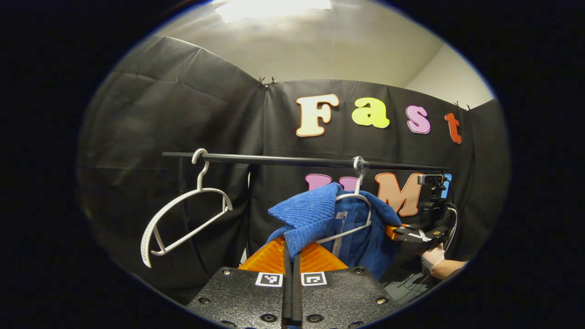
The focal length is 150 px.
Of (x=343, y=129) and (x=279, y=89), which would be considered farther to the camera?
(x=279, y=89)

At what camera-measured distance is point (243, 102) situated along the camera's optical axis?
31.03 inches

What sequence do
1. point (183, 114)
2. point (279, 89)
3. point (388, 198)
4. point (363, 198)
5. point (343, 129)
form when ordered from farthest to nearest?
point (279, 89) > point (343, 129) > point (388, 198) > point (183, 114) > point (363, 198)

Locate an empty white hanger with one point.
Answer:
(183,214)

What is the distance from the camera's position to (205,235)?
523 millimetres

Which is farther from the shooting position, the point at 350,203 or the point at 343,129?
the point at 343,129

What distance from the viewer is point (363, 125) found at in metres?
0.75

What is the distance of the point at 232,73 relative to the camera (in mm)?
648

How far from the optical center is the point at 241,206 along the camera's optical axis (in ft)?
2.66

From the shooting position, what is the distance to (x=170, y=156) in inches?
9.26

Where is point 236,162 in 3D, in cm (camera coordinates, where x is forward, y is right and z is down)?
(26.2, -10.6, -0.8)

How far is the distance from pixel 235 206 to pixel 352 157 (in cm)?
72.2

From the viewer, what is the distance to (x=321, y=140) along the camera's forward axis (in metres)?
0.82

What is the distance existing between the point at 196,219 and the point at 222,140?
1.486 ft

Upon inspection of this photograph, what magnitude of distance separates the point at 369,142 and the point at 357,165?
22.14 inches

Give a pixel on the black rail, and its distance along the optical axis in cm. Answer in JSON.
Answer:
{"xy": [297, 160], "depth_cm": 27.3}

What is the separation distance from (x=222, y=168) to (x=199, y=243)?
17.54 inches

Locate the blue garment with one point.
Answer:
(315, 214)

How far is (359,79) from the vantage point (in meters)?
0.90

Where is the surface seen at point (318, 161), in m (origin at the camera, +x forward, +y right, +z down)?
(0.279, 0.050, -0.012)
